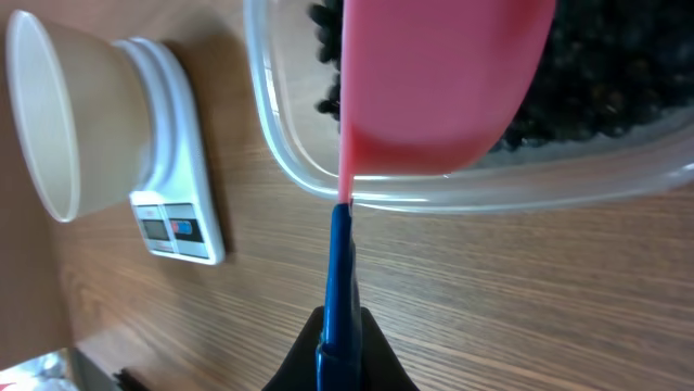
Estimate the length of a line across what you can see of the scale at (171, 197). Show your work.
Actual size ≈ 21.5 cm
Opposite edges: (139, 38), (184, 260)
Size in pixels = √((184 - 139)² + (260 - 38)²) = 227 px
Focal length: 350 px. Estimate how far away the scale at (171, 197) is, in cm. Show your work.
Depth = focal length · actual size / size in pixels = 350 · 21.5 / 227 = 33.1 cm
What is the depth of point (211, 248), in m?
0.320
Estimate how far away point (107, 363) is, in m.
0.735
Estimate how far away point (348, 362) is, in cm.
6.2
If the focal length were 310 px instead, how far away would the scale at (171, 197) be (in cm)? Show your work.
Depth = focal length · actual size / size in pixels = 310 · 21.5 / 227 = 29.4 cm
